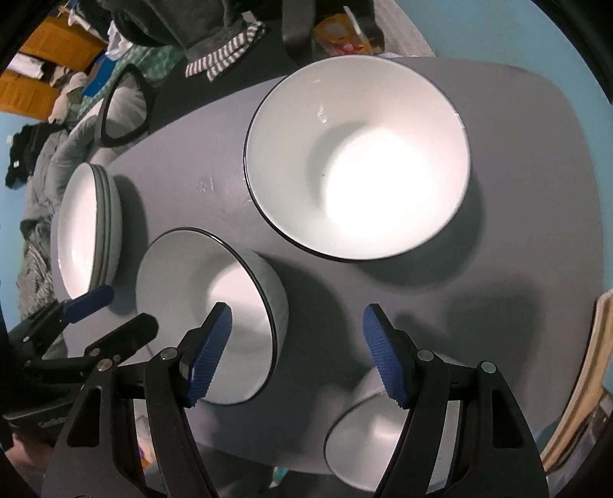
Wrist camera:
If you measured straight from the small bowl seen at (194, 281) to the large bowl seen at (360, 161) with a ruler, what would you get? about 0.145 metres
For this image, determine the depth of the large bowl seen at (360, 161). about 0.137 metres
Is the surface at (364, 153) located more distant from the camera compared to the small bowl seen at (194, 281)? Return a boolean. false
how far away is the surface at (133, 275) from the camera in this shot about 0.214 metres
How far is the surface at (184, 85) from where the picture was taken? about 0.458 metres
